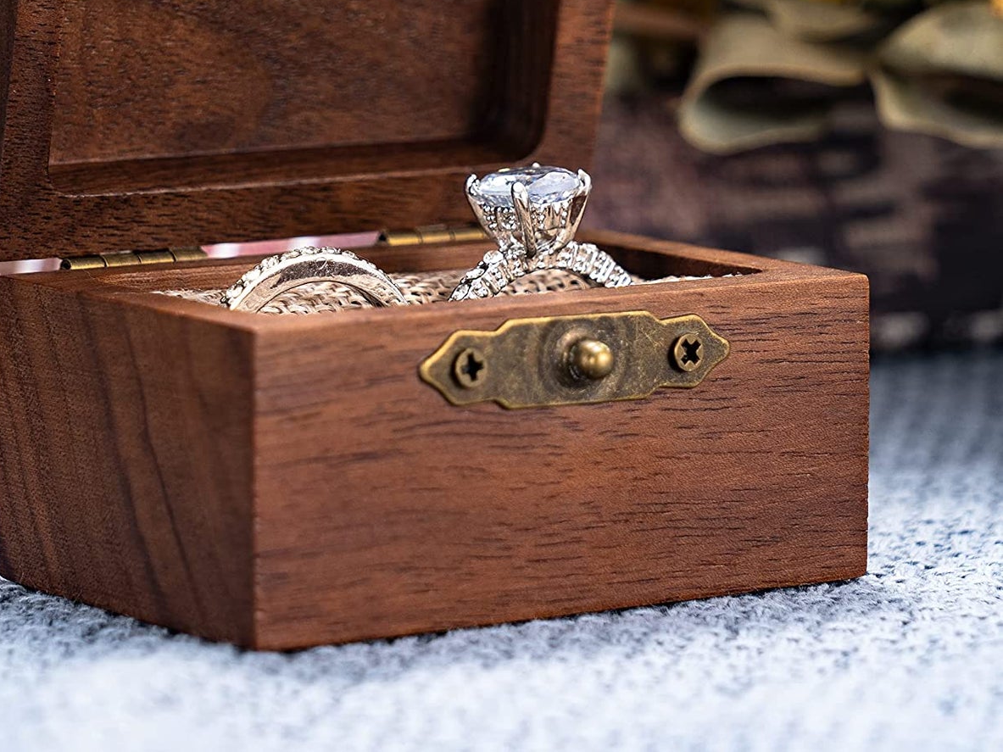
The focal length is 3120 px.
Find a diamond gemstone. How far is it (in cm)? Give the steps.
Pixel: (532, 180)
Edges: (471, 190), (581, 182)
Span in pixels = √((581 − 471)² + (190 − 182)²) = 110 px
Actual span ≈ 1.0 cm
Distance from the camera = focal length × actual span ÷ span in pixels = 3120 × 1.0 ÷ 110 = 28.4 cm
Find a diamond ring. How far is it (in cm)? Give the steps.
Pixel: (532, 231)
Edges: (476, 218), (632, 277)
Span in pixels = √((632 − 476)² + (277 − 218)²) = 167 px
Actual span ≈ 1.6 cm
Distance from the camera = focal length × actual span ÷ span in pixels = 3120 × 1.6 ÷ 167 = 29.9 cm
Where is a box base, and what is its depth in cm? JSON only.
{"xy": [420, 474], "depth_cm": 27.0}
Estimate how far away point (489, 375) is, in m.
0.272
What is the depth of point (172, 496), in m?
0.271
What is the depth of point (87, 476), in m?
0.279
